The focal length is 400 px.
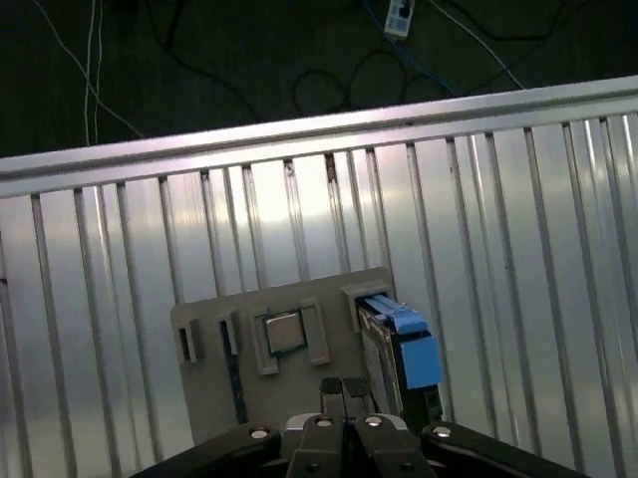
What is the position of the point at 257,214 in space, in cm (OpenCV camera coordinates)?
(-5.6, -2.8, 37.8)

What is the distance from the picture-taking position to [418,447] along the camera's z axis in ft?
0.33

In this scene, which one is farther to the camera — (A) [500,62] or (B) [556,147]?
(A) [500,62]

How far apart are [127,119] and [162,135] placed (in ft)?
0.39

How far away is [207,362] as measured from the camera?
0.36 meters

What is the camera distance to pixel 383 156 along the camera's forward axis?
0.38 m

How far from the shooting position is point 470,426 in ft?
1.24

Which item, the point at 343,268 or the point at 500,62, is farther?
the point at 500,62

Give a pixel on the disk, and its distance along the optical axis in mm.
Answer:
(403, 344), 218 mm

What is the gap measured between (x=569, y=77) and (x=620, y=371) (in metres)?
1.23

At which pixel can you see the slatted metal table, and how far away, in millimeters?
[120, 289], 370 millimeters

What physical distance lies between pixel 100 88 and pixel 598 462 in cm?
141.6

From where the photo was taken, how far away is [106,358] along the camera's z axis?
0.37 metres

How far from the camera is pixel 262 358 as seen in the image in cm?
35.7

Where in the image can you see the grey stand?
[203, 398]

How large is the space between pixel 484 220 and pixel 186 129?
3.401 ft

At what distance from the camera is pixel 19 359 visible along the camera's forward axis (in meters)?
0.36

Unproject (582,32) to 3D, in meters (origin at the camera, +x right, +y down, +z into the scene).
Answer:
(0.871, -0.693, 1.281)

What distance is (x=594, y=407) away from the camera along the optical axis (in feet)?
1.26

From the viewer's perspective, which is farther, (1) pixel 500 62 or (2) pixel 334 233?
(1) pixel 500 62
